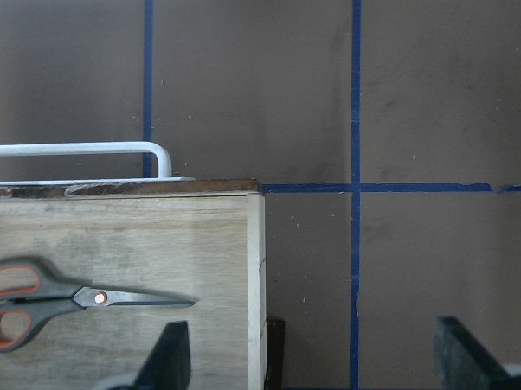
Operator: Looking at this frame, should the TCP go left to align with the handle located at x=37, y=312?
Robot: yes
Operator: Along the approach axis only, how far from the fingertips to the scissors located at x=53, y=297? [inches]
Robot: Approximately 7.0 in.
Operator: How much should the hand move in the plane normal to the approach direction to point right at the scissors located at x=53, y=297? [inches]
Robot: Go 8.2 in left and 2.3 in down.
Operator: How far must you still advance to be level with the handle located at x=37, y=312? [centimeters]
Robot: 17.3 cm in the pointing direction.
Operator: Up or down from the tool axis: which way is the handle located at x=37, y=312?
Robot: It's down.
